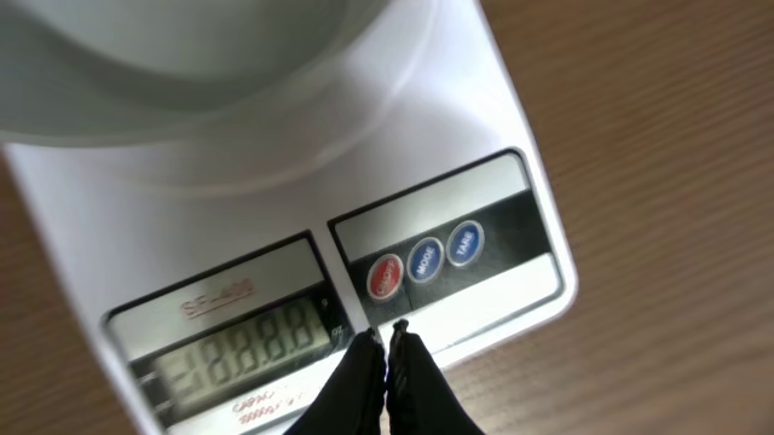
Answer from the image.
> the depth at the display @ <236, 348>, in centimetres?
12.3 centimetres
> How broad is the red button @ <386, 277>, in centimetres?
1.1 centimetres
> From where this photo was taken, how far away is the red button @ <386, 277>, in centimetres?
12.8 centimetres
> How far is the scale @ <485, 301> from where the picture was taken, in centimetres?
13.4 centimetres
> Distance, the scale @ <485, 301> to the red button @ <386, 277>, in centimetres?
3.5 centimetres
